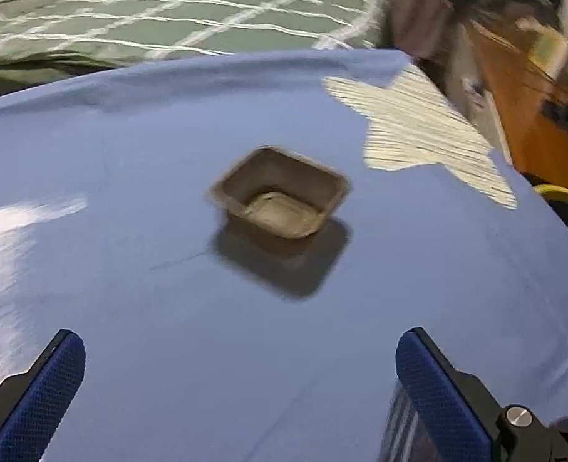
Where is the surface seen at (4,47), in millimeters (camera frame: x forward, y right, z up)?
(898, -882, 605)

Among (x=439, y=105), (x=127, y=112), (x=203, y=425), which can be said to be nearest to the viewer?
(x=203, y=425)

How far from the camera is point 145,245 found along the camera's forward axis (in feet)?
0.717

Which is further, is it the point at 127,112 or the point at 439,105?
the point at 439,105

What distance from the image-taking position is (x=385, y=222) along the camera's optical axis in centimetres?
25.7

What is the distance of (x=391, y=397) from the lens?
0.172m

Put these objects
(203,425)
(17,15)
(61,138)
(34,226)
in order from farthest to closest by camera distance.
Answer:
(17,15) > (61,138) > (34,226) > (203,425)

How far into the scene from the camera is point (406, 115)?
371 millimetres

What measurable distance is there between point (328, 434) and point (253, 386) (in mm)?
42

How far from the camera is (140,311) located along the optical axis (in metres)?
0.188

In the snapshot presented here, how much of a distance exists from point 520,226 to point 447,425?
0.842 feet

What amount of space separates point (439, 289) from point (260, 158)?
0.462ft

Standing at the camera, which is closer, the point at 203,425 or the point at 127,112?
the point at 203,425

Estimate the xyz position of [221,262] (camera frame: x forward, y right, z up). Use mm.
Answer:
(218, -36, -18)

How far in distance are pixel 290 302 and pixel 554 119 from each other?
1.120m

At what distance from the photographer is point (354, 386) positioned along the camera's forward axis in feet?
0.575

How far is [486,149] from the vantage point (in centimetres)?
35.0

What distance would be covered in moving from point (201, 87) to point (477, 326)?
1.010 ft

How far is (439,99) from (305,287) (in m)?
0.309

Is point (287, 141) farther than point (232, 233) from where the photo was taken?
Yes

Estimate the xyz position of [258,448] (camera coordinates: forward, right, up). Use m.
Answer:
(0.149, -0.009, -0.094)

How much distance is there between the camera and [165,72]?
341 millimetres

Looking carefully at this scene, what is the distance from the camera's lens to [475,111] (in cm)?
116.2
